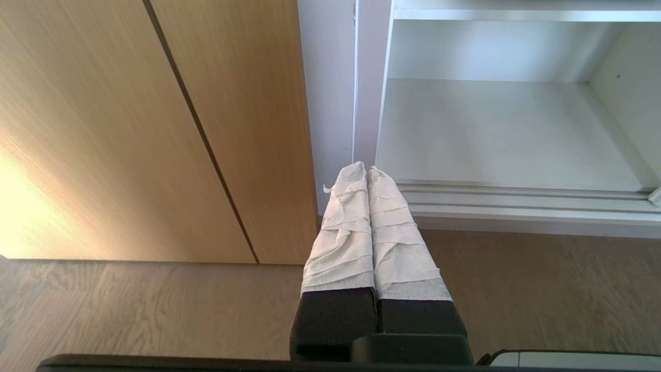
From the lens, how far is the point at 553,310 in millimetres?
756

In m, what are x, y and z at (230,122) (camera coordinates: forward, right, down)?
(0.488, -0.149, -0.098)

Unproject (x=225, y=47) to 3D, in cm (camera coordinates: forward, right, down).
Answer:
(40.0, -12.8, -17.0)

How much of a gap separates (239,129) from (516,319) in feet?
2.349

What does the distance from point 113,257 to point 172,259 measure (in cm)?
14.8

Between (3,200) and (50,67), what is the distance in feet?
1.376

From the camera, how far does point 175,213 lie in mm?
666

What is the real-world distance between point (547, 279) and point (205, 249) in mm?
817

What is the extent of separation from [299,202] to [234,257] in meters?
0.275

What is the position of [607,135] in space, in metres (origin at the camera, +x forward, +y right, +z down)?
(0.990, 0.818, -0.162)

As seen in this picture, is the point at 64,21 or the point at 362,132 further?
the point at 362,132

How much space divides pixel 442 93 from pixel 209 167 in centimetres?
85.8

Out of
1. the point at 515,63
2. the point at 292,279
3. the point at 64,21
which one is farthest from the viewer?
the point at 515,63

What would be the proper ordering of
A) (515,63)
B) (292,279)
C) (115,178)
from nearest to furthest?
(115,178)
(292,279)
(515,63)

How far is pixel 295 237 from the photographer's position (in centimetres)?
73.3

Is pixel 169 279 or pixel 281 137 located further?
pixel 169 279

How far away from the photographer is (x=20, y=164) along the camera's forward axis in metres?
0.574

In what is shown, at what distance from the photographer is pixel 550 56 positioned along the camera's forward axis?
42.75 inches

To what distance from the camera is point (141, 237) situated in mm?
743

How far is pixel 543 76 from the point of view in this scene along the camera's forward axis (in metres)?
1.142

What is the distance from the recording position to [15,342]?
2.469ft

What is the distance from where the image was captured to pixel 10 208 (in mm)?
685

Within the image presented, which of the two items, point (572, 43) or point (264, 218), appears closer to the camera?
point (264, 218)
